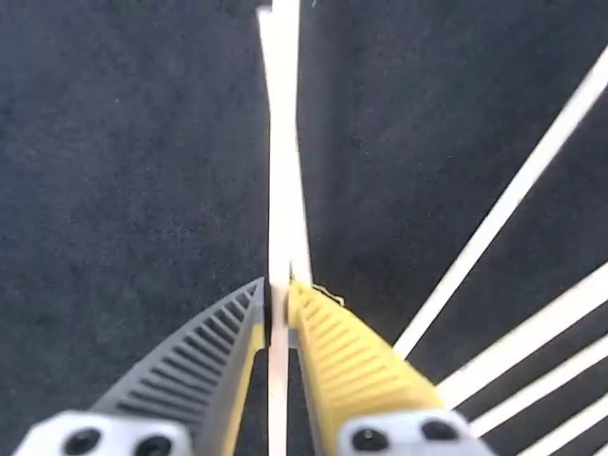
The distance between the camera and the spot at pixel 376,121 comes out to 13 centimetres.
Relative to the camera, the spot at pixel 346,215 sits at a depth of 14 centimetres.
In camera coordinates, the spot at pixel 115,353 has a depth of 15 centimetres.
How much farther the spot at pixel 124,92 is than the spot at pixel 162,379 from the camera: 3 centimetres.
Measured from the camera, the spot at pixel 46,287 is 14 centimetres away.
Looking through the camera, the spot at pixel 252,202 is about 14 centimetres away.
